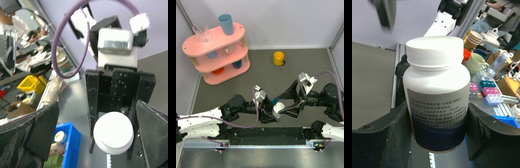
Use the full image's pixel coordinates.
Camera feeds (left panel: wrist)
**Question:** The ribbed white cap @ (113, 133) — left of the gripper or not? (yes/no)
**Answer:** no

